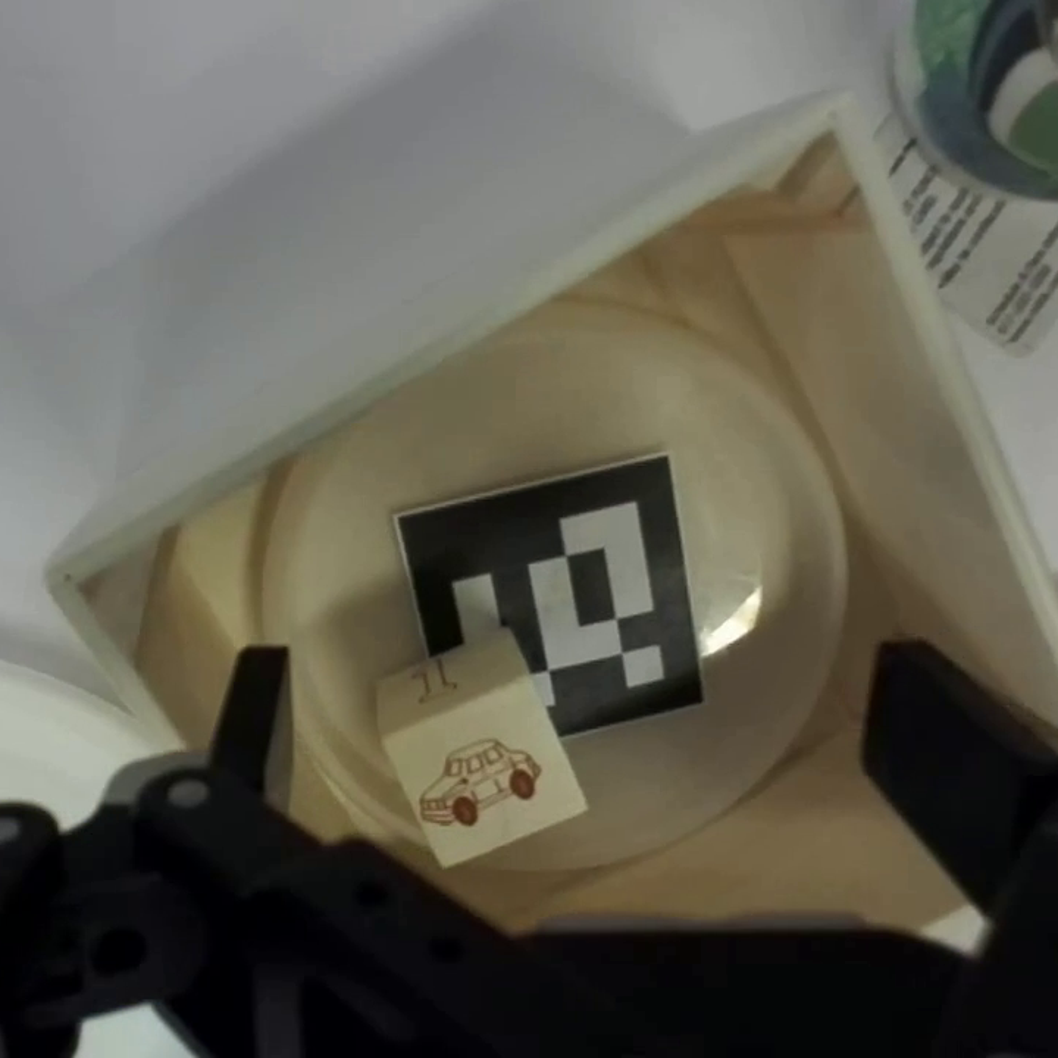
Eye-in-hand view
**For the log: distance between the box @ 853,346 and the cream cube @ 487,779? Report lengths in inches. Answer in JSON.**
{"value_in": 4}

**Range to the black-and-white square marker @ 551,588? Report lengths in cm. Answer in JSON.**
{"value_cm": 21}

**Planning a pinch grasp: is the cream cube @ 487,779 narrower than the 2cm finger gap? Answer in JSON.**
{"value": false}

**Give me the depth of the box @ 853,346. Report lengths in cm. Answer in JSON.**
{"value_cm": 18}

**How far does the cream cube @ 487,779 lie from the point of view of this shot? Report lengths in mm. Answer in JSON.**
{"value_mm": 203}

